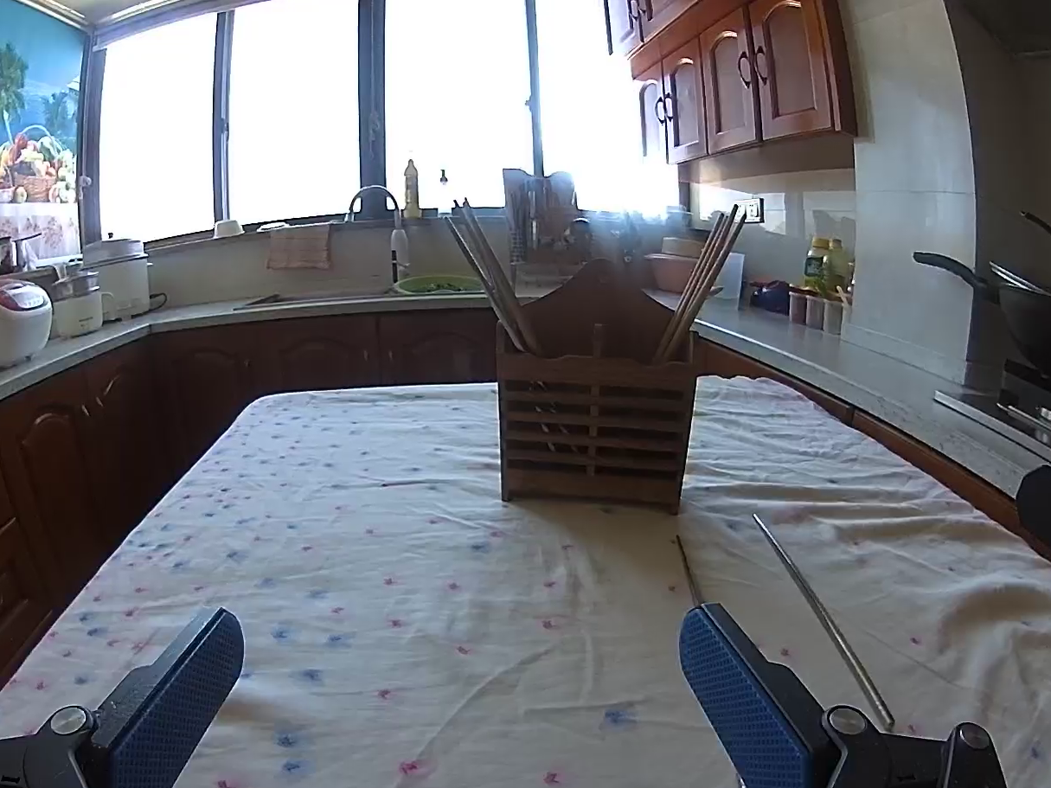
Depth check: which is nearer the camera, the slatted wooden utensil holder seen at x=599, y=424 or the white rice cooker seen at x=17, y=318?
The slatted wooden utensil holder, by the look of it.
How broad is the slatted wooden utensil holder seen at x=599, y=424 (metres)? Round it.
Maybe 0.14 metres.
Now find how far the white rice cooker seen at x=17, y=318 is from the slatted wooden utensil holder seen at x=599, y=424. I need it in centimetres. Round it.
My estimate is 122 centimetres.
